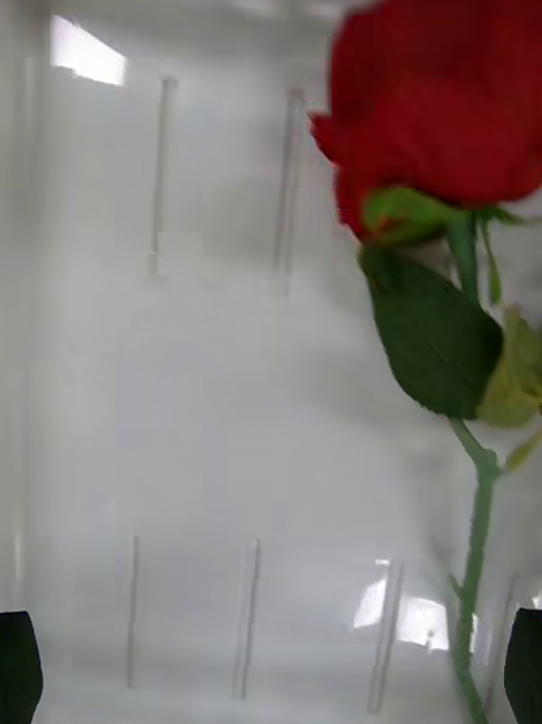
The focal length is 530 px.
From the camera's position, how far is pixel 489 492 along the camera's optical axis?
20.9 centimetres

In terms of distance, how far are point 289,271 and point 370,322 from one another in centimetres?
3.6

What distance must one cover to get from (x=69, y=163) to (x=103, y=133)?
1.7cm

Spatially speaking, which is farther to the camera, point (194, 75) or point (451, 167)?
point (194, 75)

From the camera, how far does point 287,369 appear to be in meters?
0.206

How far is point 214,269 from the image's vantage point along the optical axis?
0.659 feet

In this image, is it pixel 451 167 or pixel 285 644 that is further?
pixel 285 644

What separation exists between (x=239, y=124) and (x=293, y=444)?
12.2cm

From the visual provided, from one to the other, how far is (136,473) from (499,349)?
0.144 metres

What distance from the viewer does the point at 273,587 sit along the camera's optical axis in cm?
22.1

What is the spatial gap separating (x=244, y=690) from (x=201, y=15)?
0.269 m

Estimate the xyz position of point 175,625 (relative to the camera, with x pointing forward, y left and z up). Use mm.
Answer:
(225, 41, -113)

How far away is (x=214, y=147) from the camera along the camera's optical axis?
193 millimetres

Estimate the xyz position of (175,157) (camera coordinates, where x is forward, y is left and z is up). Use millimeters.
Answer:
(195, 35, 75)

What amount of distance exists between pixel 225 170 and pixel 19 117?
8.3cm

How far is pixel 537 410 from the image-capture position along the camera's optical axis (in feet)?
0.578

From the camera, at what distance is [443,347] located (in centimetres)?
17.4

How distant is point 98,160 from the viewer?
19.6 cm

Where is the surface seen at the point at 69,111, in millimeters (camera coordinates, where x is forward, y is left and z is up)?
(195, 75, 93)

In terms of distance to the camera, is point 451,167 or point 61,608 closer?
point 451,167

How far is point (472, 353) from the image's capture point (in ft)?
0.561
